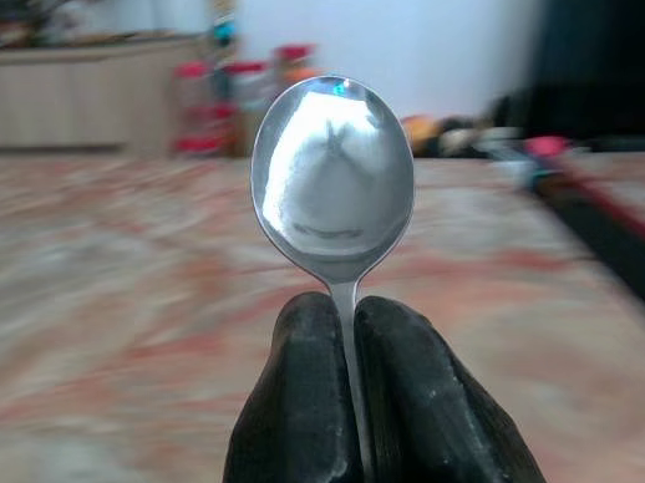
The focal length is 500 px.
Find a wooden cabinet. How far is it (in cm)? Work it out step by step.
Position in the image: (21, 105)
Edge pixels: (44, 50), (44, 150)
Apparent span = 150 - 50 = 100 px
Actual span ≈ 16.0 cm
Distance = focal length · actual span / apparent span = 500 · 16.0 / 100 = 80.0 cm
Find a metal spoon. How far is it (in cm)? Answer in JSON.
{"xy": [331, 174], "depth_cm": 12.3}
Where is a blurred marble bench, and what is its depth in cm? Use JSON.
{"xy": [56, 311], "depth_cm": 36.9}
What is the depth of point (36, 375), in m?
0.302
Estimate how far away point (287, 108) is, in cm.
12.7
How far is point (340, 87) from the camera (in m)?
0.129
